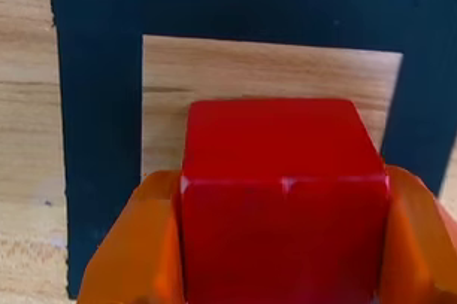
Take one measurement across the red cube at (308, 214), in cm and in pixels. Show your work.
Physical span ≈ 4.0 cm
Edge pixels: (181, 214), (386, 214)
Span in the image = 386 − 181 = 205 px
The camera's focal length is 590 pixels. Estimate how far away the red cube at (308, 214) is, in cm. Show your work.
Depth = focal length × physical span / span in the image = 590 × 4.0 / 205 = 11.5 cm
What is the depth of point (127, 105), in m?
0.15
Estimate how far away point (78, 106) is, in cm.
14.6
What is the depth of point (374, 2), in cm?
13.6
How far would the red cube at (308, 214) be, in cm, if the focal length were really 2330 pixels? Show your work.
Depth = focal length × physical span / span in the image = 2330 × 4.0 / 205 = 45.5 cm
